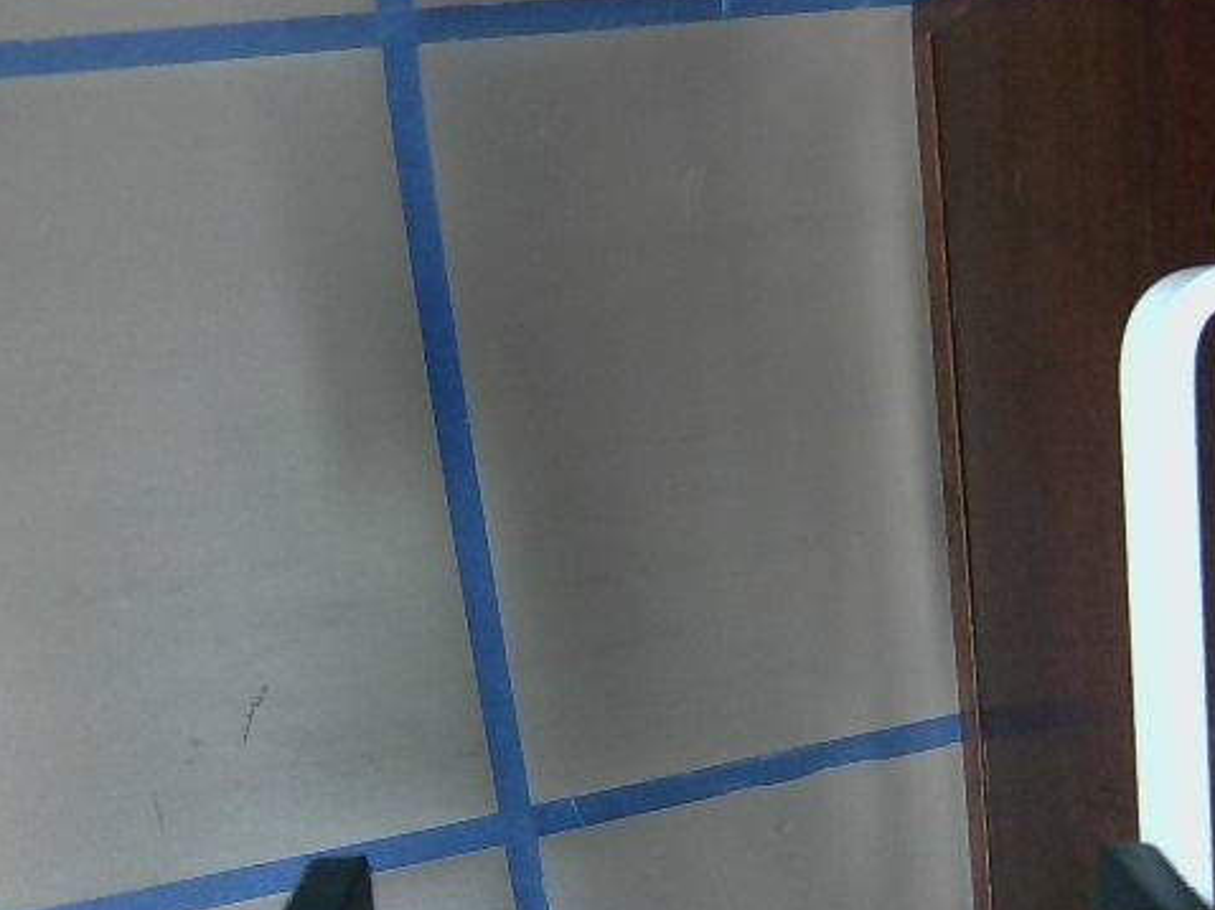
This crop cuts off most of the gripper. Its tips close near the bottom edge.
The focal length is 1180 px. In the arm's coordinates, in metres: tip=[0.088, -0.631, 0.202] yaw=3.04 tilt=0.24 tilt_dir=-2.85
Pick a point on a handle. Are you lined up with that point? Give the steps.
Handle: at (1170, 321)
Spot straight below the gripper: (532, 634)
Offset right in the image ≈ 0.096 m
Offset up in the image ≈ 0.078 m
Image right, in the arm's axes = (cos(yaw), sin(yaw)) = (cos(3.04), sin(3.04)) = (-0.995, 0.101)
Image up, in the arm's axes = (-sin(yaw), cos(yaw)) = (-0.101, -0.995)
Move = offset right * image right + offset up * image up = 0.096 * (-0.995, 0.101) + 0.078 * (-0.101, -0.995) = (-0.103, -0.068) m
New position = tip + move = (0.088, -0.631) + (-0.103, -0.068) = (-0.015, -0.699) m
Length of the move = sqrt((-0.103)^2 + (-0.068)^2) = 0.123 m
Lined up (within 0.02 m)? 0.123 >= 0.02, so no
